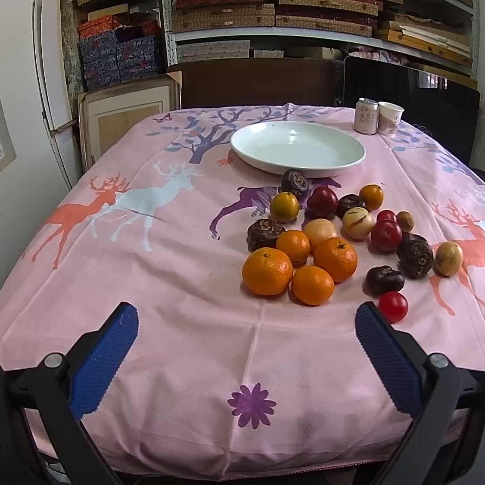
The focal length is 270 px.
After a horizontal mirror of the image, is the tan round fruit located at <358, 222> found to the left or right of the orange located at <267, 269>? left
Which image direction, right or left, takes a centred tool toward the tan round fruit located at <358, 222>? right
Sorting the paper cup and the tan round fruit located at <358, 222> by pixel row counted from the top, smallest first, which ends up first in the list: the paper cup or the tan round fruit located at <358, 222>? the paper cup
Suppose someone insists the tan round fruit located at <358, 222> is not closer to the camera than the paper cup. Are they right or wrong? wrong
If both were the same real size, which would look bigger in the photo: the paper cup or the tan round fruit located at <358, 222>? the tan round fruit
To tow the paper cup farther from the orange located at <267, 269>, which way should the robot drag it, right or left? right
